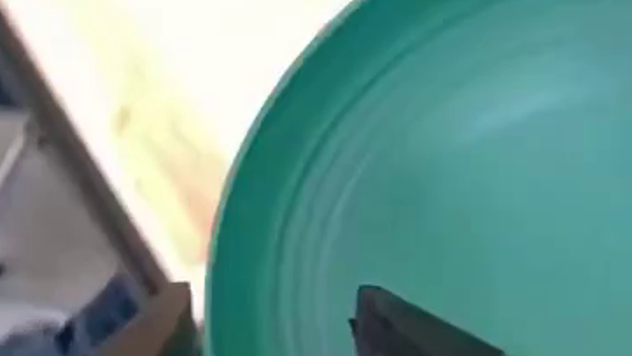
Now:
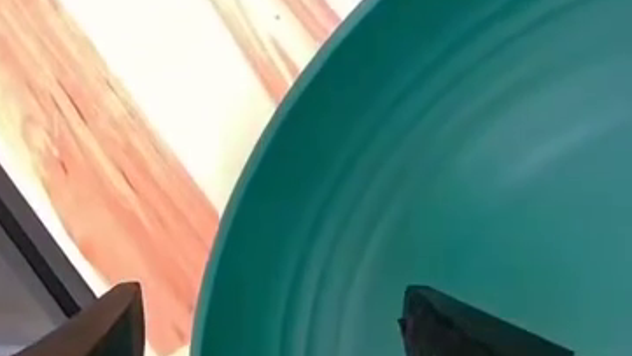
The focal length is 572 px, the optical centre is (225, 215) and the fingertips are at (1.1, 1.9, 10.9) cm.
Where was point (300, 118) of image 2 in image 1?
[298, 92]
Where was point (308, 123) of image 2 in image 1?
[301, 94]
